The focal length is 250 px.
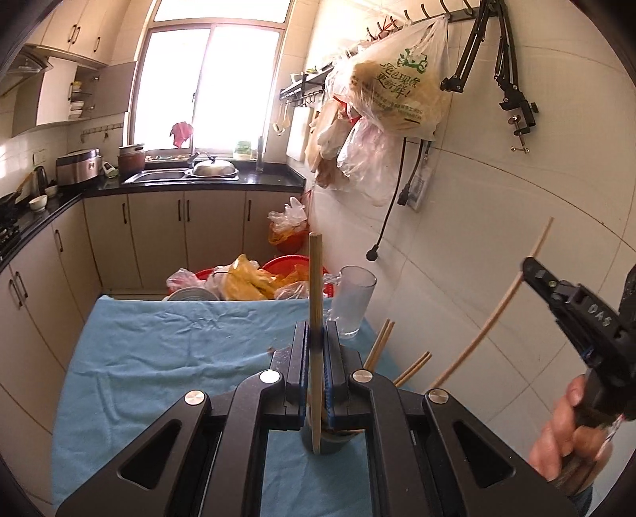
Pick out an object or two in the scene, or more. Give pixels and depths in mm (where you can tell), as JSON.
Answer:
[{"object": "dark holder cup", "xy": [329, 440], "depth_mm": 255}, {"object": "wooden chopstick", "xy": [315, 278], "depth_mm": 116}, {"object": "blue cloth", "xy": [158, 358], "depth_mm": 381}, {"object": "clear glass mug", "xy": [353, 298]}]

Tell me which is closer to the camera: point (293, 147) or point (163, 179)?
point (163, 179)

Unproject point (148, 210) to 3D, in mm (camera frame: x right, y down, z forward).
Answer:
(-981, -319, 1156)

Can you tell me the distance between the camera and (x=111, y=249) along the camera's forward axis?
116.7cm

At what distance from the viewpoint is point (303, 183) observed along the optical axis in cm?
141.1

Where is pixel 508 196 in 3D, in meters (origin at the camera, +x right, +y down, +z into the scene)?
(0.357, -0.128, 0.338)

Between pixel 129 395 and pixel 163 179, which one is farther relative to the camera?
pixel 163 179

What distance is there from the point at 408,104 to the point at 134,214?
1.465m

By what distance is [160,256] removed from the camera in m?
1.322

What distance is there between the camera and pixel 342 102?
65.4 cm

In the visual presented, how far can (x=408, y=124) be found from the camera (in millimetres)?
443

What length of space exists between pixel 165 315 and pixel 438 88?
2.586 ft

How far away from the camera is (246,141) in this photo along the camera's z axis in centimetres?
164.5

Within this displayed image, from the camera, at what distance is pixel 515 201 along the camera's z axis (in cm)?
32.4

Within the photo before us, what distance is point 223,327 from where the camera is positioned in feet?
1.630

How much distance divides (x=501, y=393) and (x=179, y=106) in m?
2.291

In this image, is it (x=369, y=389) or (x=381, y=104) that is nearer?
(x=369, y=389)

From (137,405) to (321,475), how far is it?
1.058ft
